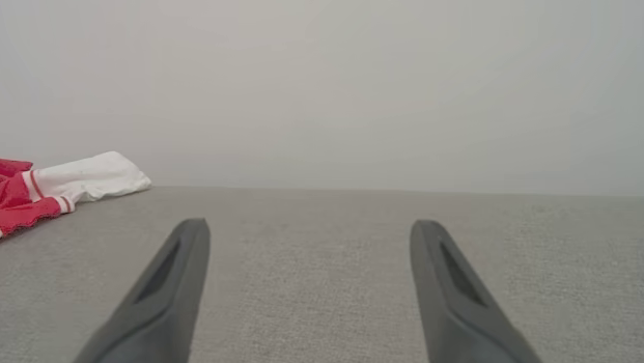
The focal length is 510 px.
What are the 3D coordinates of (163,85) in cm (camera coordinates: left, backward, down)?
(21.7, -69.4, -13.1)

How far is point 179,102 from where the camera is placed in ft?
2.29

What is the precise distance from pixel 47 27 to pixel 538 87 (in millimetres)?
650

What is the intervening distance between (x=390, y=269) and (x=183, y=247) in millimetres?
292

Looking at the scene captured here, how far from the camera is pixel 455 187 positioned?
2.233 feet

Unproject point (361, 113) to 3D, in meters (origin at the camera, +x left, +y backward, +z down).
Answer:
(-0.051, -0.660, -0.087)

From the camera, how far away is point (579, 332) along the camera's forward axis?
30.8 centimetres

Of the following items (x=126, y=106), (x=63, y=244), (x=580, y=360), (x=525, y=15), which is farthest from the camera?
(x=126, y=106)

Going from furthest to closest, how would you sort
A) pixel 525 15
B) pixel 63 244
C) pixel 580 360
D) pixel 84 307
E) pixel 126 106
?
pixel 126 106 → pixel 525 15 → pixel 63 244 → pixel 84 307 → pixel 580 360

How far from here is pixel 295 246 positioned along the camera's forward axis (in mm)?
416

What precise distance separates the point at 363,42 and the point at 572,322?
40.9 cm

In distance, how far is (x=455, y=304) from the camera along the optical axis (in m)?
0.09

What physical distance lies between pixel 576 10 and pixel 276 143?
0.39 meters

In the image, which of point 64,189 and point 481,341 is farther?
point 64,189

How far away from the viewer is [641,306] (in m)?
0.32

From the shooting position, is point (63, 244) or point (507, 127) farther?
point (507, 127)

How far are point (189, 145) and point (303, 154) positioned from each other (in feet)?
0.54

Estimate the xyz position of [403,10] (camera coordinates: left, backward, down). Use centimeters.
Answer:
(-9.7, -59.6, -20.0)

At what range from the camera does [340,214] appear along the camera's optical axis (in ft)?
1.52

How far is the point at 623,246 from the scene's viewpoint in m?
0.38

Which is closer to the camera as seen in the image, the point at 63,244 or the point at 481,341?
the point at 481,341

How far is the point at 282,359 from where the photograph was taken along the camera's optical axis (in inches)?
12.17

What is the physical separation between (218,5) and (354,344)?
18.68 inches
